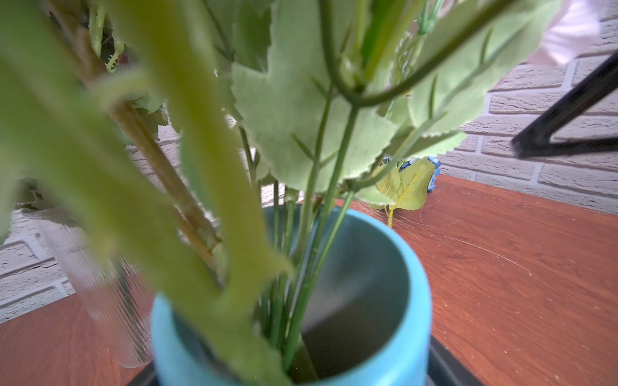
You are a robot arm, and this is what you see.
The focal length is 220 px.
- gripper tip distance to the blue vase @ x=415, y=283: 51 mm
